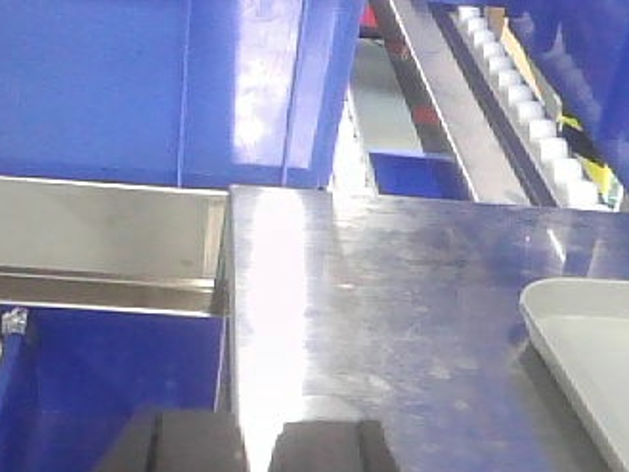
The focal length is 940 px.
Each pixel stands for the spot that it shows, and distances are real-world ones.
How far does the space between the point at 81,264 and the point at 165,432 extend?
1.674 feet

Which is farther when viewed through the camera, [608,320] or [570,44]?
[570,44]

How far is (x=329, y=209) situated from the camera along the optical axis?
555 mm

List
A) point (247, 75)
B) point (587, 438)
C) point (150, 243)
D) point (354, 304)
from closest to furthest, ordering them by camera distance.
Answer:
point (587, 438)
point (354, 304)
point (247, 75)
point (150, 243)

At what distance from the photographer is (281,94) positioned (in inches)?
22.17

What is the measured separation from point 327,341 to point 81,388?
808 millimetres

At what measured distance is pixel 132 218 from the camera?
0.59 metres

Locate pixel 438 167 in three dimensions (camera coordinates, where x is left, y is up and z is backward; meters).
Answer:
(-0.089, 0.049, -0.687)

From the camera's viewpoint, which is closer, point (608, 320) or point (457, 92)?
point (608, 320)

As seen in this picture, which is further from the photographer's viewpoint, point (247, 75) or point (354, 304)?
point (247, 75)

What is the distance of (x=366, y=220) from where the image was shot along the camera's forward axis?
0.55 m

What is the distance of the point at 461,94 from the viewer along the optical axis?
30.34 inches

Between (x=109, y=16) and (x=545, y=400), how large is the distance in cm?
31.2

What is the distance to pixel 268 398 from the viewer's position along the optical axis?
370mm

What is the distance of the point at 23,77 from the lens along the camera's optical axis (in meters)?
0.54

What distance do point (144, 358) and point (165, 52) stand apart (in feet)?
2.20

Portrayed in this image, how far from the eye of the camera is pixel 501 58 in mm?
863

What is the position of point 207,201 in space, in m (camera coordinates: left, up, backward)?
(0.066, 0.022, -0.582)

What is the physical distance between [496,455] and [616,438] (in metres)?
0.05

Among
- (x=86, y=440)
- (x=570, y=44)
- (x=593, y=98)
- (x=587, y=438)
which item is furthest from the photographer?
(x=86, y=440)

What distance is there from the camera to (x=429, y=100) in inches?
29.88

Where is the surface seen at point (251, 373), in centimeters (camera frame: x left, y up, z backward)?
(2.5, -5.7, -38.5)

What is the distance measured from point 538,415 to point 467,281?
0.12m
